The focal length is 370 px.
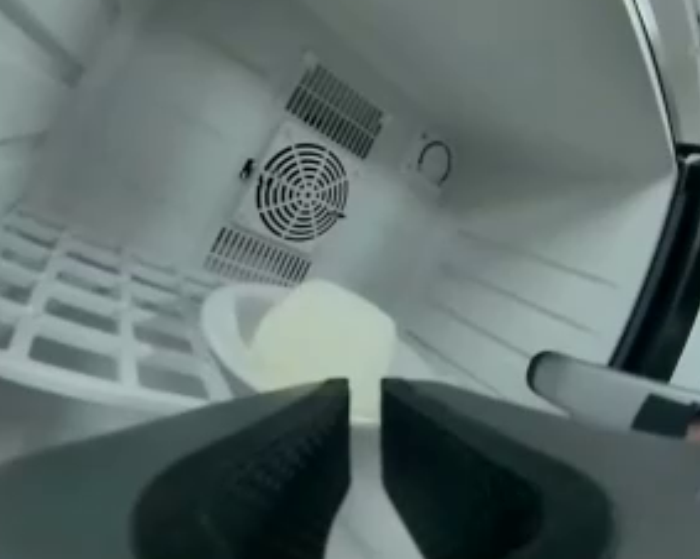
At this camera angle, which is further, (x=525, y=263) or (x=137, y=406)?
(x=525, y=263)

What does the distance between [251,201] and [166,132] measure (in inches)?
3.10

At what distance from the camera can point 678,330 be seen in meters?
0.23

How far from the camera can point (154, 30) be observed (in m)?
0.19

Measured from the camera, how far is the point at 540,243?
30.9 centimetres

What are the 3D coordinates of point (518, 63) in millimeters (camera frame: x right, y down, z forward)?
(111, -139, 202)

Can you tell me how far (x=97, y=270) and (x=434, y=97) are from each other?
0.952ft

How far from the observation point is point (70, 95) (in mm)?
163

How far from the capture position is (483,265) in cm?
34.9

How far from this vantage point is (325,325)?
0.18m

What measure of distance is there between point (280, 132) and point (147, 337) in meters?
0.18

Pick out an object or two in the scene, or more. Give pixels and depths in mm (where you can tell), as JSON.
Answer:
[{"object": "wire shelf", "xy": [43, 300]}, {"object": "round fan", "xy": [307, 189], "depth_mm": 287}]

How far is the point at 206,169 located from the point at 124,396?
0.19 meters

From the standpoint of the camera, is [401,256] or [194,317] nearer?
[194,317]

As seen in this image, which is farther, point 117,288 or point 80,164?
point 80,164

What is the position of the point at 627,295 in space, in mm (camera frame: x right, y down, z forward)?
(210, 21, 248)

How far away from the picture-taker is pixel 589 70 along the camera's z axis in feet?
0.57

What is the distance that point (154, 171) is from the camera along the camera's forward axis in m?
0.23
